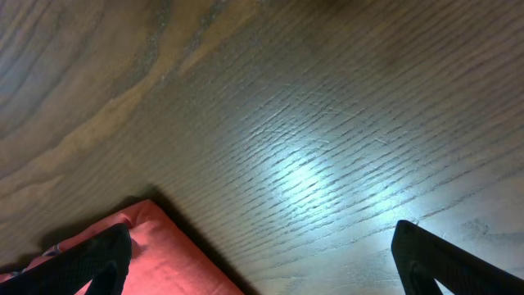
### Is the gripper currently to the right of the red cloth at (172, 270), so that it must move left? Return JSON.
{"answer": true}

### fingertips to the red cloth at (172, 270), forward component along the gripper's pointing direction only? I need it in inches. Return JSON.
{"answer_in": 2.9}

